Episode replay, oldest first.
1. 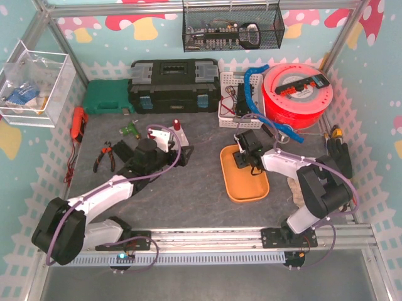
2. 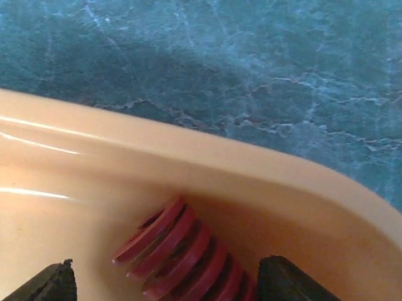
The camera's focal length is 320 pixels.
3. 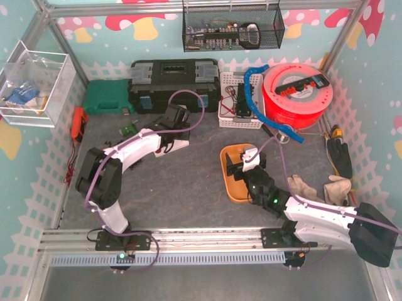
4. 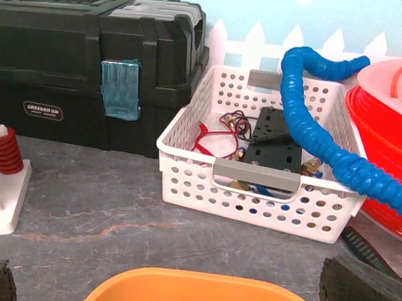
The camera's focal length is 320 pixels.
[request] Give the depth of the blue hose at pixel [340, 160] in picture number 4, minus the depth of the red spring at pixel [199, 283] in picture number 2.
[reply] 192 millimetres
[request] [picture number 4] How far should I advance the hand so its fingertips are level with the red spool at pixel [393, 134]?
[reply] 237 millimetres
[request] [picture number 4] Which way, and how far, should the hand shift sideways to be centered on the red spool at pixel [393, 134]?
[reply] 237 millimetres right
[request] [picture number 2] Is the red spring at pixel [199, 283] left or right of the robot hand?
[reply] right
